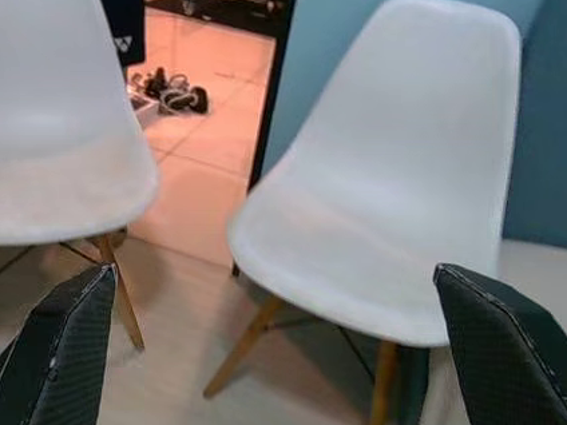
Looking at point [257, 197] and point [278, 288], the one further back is point [257, 197].
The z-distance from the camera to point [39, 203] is 33 inches.
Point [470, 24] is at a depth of 35 inches.
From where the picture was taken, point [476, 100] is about 35 inches away.
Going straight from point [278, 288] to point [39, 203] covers 16 inches.
